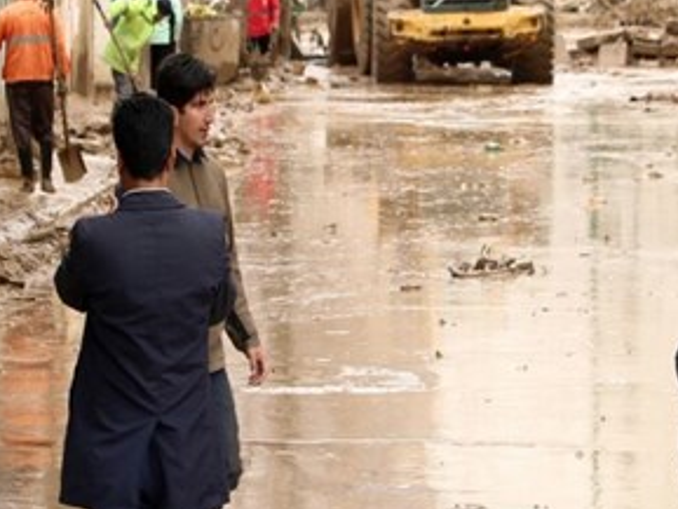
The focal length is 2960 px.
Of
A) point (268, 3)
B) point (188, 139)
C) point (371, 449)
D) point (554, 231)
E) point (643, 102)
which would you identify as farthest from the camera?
point (268, 3)

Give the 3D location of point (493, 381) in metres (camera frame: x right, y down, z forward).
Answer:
(0.80, 0.66, 15.36)

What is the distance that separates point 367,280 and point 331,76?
26272mm

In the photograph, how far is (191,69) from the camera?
350 inches

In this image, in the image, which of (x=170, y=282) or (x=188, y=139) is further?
(x=188, y=139)

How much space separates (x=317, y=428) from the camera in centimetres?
1395

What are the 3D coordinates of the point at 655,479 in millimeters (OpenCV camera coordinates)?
(1348, 959, 12544)

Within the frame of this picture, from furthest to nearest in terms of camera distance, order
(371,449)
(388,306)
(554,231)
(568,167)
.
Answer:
(568,167), (554,231), (388,306), (371,449)

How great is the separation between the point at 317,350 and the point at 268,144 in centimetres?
1528

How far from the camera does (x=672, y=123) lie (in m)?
34.9

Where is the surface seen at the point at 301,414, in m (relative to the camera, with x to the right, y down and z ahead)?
(-0.18, 0.78, 14.38)

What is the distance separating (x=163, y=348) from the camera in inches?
296

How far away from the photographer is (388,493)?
12282 mm

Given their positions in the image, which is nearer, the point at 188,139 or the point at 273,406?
the point at 188,139

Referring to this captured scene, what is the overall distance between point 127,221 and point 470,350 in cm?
904

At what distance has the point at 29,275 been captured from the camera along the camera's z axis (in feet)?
64.0

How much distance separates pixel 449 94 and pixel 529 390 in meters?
26.3

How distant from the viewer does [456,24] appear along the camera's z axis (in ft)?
139

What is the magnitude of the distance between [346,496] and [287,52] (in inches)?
1492

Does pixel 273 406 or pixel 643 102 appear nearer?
pixel 273 406

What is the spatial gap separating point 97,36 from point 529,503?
27.1m

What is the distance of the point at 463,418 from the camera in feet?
46.6

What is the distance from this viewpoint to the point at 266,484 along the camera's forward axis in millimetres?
12485
